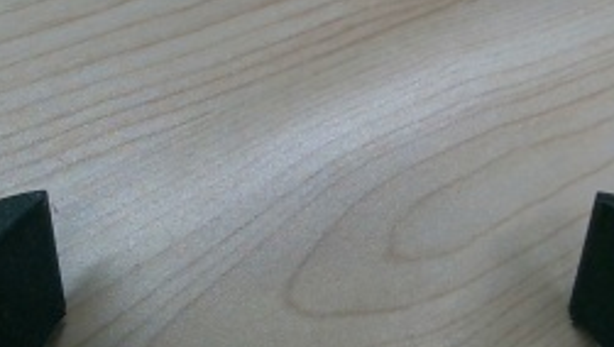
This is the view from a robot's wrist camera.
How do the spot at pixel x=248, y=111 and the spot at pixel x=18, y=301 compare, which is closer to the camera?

spot at pixel x=18, y=301

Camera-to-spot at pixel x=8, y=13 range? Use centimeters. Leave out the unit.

12.2

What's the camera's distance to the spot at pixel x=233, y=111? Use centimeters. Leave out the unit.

11.3

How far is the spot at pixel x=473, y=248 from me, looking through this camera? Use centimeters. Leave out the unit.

10.2

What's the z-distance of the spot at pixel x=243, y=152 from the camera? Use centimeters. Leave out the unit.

10.8

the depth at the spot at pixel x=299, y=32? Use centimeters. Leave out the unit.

12.4

